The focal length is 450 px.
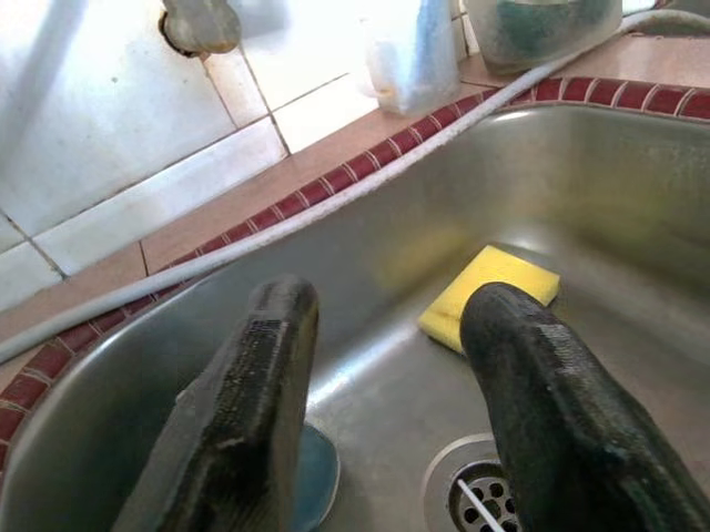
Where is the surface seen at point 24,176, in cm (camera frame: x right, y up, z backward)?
(-21.6, 5.7, -28.8)

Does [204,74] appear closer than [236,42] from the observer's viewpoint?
No

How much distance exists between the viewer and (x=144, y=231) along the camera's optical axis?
13.18 inches

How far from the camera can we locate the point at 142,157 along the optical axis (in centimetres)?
31.7

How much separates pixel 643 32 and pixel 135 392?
45.5 centimetres

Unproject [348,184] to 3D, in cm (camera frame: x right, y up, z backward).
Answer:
(-0.6, 5.6, -30.9)

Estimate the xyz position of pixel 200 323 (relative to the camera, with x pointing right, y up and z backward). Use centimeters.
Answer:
(-10.1, -3.7, -28.7)

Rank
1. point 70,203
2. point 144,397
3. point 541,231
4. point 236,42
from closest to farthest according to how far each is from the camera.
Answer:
point 236,42, point 144,397, point 70,203, point 541,231

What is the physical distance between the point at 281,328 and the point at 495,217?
0.33m

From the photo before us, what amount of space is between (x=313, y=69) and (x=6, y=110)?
0.673 ft

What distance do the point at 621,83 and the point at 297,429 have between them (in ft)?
1.02

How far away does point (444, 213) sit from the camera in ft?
1.15

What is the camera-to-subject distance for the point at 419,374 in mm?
355

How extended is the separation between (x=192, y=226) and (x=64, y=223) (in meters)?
0.09

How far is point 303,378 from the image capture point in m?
0.08

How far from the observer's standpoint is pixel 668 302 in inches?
12.16

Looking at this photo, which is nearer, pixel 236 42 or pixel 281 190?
pixel 236 42

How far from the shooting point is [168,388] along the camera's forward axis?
28.8 cm

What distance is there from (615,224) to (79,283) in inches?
15.05

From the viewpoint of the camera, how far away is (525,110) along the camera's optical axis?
1.052 ft

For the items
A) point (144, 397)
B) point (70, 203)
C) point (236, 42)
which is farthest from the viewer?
point (70, 203)

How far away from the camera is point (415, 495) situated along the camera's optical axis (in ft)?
0.95

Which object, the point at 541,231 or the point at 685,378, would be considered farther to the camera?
the point at 541,231
